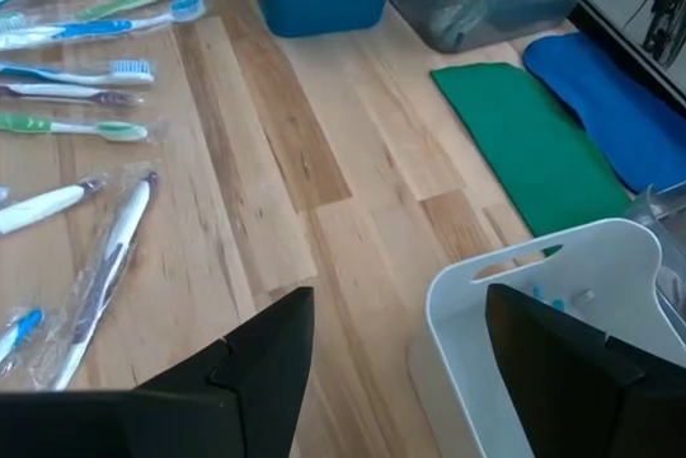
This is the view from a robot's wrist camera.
Along the gripper's pointing direction, how far is the fingertip plane from the white bin at (605,262)?
(A) 18.0 cm
(B) 11.7 cm

B

Is the separation between the green toothbrush at (20,122) and the tool tip below 70 cm?
(A) No
(B) Yes

B

Sideways adjustment for the white bin at (605,262)?
(A) 12.5 cm right
(B) 12.5 cm left

A

From the camera's perspective on the wrist, up or down to point at the blue-and-white toothbrush at (57,33)?
(A) down
(B) up

B

